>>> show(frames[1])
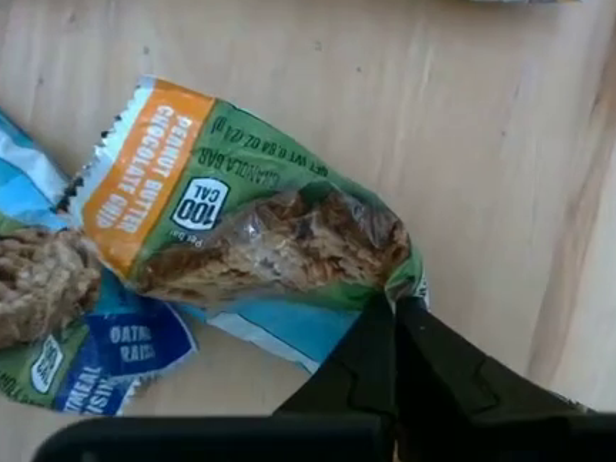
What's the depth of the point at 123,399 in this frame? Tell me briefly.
Its depth is about 9.2 centimeters.
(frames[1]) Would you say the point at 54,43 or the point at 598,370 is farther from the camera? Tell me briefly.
Looks like the point at 598,370.
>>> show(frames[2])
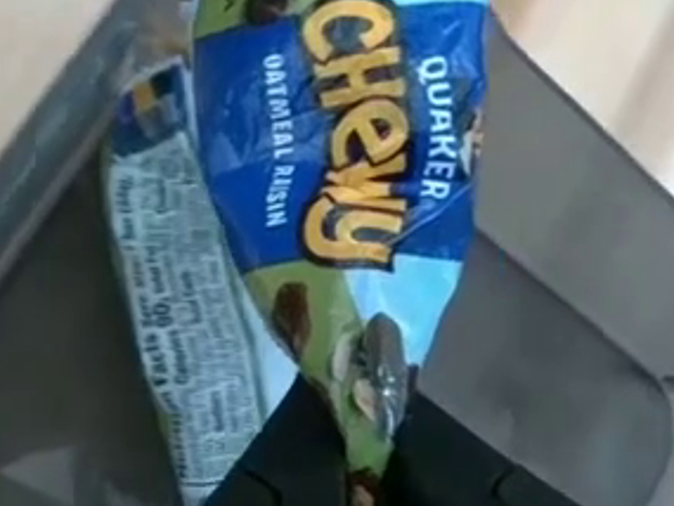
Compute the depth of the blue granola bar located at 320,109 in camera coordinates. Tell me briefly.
Around 8.7 centimeters.
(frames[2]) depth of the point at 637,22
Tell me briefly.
The camera is 21.8 centimeters from the point at 637,22.
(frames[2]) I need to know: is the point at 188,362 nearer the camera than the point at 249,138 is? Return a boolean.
False
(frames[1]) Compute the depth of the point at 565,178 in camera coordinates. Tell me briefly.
Looks like 11.6 centimeters.
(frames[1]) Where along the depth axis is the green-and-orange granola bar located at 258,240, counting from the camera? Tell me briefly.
It's 8.9 centimeters away.
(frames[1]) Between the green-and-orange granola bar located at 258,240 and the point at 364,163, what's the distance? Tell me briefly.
My estimate is 3.6 centimeters.
